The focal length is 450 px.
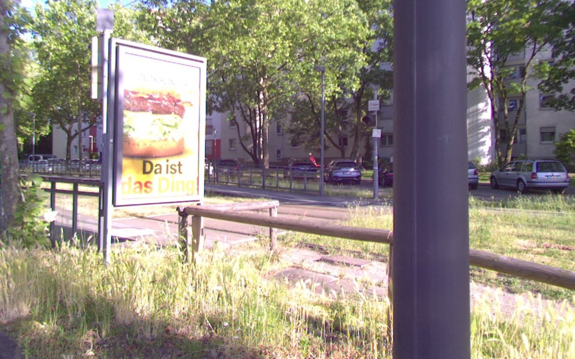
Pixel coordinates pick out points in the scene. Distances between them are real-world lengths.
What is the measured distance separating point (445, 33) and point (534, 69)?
142 feet

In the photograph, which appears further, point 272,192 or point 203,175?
point 272,192

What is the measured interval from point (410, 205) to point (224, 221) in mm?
6206

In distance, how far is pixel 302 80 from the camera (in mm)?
32173

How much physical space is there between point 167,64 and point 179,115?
2.15 ft

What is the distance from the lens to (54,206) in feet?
20.5

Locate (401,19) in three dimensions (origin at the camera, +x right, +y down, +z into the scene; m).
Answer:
(0.51, -0.70, 2.03)

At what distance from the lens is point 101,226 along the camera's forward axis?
8.94 m

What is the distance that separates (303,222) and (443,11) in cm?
834

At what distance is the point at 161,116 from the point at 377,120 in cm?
4301

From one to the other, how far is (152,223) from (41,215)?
4.31m

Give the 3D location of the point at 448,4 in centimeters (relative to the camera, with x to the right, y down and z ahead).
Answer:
(68, -72, 193)

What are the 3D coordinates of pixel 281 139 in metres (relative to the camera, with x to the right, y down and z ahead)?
(-0.78, -4.64, 53.65)

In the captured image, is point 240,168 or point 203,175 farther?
point 240,168

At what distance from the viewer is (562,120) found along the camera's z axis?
38241mm

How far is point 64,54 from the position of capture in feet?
91.0

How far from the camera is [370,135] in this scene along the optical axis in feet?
148

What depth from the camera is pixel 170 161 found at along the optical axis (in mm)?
5806

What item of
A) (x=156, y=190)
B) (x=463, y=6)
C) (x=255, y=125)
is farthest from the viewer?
(x=255, y=125)

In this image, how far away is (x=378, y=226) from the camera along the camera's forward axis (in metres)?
8.96

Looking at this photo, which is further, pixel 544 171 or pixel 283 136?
pixel 283 136

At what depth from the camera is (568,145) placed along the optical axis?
33.8 m

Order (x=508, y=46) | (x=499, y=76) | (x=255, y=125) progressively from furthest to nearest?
(x=255, y=125), (x=499, y=76), (x=508, y=46)
